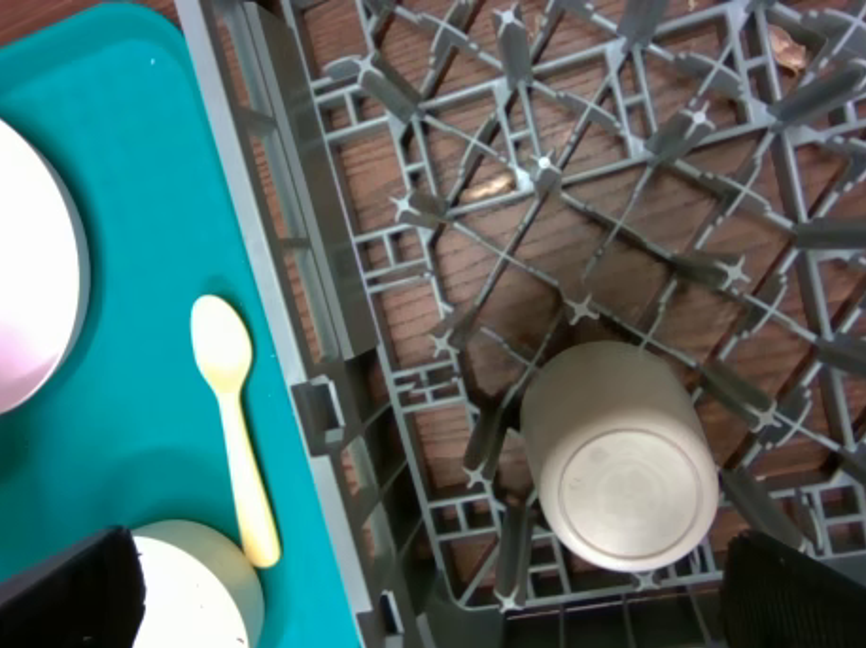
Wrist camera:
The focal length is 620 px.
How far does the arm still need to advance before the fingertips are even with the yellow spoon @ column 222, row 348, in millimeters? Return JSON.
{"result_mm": 230}
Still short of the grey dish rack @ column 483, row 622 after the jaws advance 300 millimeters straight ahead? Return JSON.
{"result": false}
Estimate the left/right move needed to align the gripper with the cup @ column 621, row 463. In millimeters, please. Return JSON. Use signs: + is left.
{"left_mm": -61}
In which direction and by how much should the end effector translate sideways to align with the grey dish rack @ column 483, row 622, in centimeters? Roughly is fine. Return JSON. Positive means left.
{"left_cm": -3}
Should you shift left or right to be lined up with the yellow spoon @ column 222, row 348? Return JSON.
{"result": "left"}
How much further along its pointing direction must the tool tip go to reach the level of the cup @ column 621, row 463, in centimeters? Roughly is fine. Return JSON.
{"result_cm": 9}
